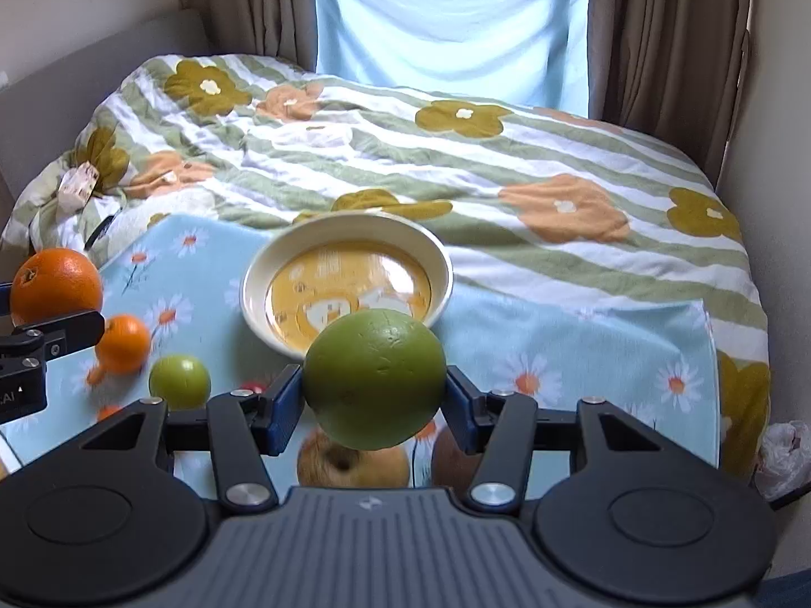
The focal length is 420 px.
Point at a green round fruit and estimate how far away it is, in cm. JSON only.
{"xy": [374, 369], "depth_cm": 11.8}
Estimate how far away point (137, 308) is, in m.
0.420
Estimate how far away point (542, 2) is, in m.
1.163
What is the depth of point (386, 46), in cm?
151.5
